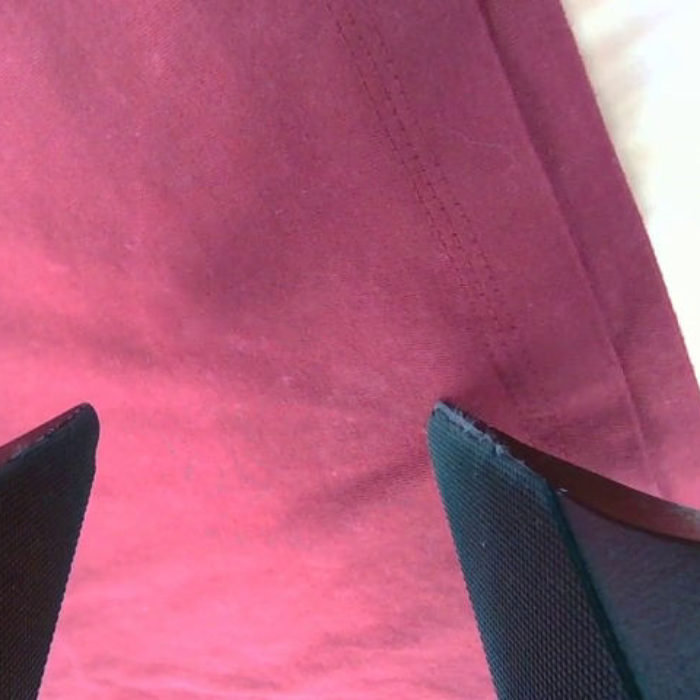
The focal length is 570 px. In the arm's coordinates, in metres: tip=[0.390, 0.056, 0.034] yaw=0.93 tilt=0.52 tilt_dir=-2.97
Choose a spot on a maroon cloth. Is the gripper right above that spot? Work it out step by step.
Maroon cloth: at (257, 229)
Going straight down, the gripper lands at: (287, 392)
Gap right in the image ≈ -0.008 m
Gap up in the image ≈ 0.048 m
Image right, in the arm's axes = (cos(yaw), sin(yaw)) = (cos(0.93), sin(0.93)) = (0.598, 0.802)
Image up, in the arm's axes = (-sin(yaw), cos(yaw)) = (-0.802, 0.598)
Move = gap right × image right + gap up × image up = -0.008 × (0.598, 0.802) + 0.048 × (-0.802, 0.598) = (-0.043, 0.022) m
New position = tip + move = (0.390, 0.056) + (-0.043, 0.022) = (0.347, 0.078) m
Distance to move = √((-0.043)² + 0.022²) = 0.048 m
Lined up (within 0.02 m)? 0.048 ≥ 0.02, so no
